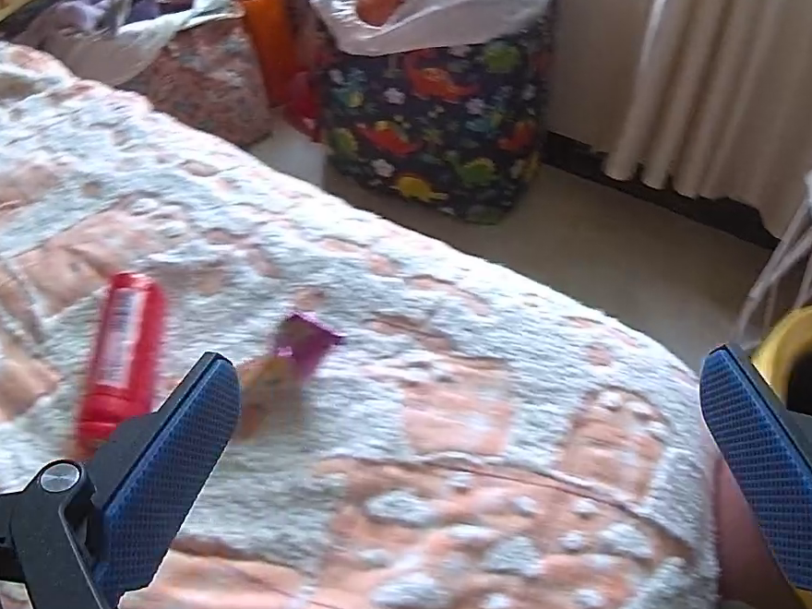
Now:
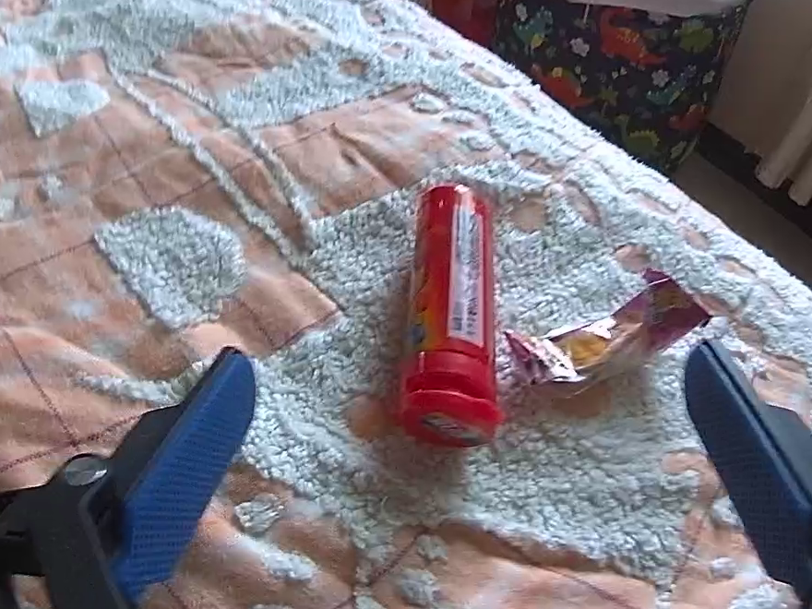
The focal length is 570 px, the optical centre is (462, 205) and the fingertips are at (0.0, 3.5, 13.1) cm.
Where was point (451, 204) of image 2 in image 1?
[120, 288]
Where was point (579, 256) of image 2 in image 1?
[256, 306]
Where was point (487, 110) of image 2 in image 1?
[191, 199]
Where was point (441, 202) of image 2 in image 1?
[115, 288]
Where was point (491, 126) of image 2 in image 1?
[190, 213]
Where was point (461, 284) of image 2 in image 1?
[123, 348]
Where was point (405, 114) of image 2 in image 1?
[122, 220]
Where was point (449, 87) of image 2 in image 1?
[164, 187]
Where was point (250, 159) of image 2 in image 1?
[7, 281]
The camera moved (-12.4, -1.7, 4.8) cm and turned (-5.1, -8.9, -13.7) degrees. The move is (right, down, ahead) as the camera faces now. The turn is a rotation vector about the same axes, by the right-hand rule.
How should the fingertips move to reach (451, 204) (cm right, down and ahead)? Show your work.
Same point in image 1: (120, 288)
Lens distortion: too large to triangulate
Depth by eye: about 21.0 cm
Right of the camera = (x - centre x) * depth / focal length = (451 - 462) * 21.0 / 570 = -0.4 cm
Down from the camera = (y - centre y) * depth / focal length = (204 - 205) * 21.0 / 570 = 0.0 cm
From the fingertips = (right, down, depth) - fingertips = (-0.4, 0.0, 21.0) - (0.0, 3.5, 13.1) = (-0.4, -3.5, 7.9) cm
If I closed now, would that point be between the fingertips? no
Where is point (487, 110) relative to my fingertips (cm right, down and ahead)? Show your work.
Same point in image 1: (191, 199)
Lens distortion: too large to triangulate
Depth by eye: about 30.3 cm
Right of the camera = (x - centre x) * depth / focal length = (487 - 462) * 30.3 / 570 = 1.3 cm
Down from the camera = (y - centre y) * depth / focal length = (110 - 205) * 30.3 / 570 = -5.0 cm
From the fingertips = (right, down, depth) - fingertips = (1.3, -5.0, 30.3) - (0.0, 3.5, 13.1) = (1.3, -8.5, 17.2) cm
If I closed now, would that point be between the fingertips? no
